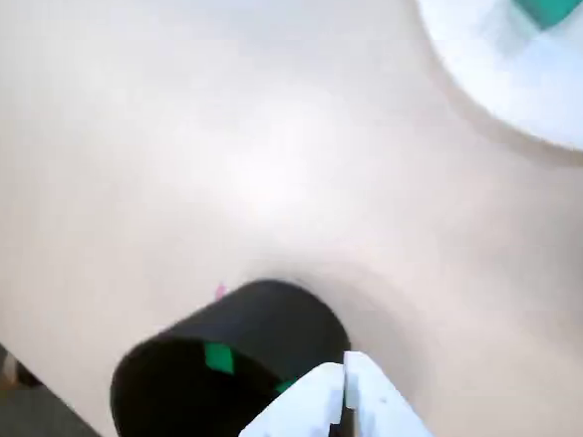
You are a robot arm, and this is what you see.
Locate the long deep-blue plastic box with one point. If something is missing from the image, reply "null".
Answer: null
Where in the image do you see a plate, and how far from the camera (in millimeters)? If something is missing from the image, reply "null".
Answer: (525, 86), 194 mm
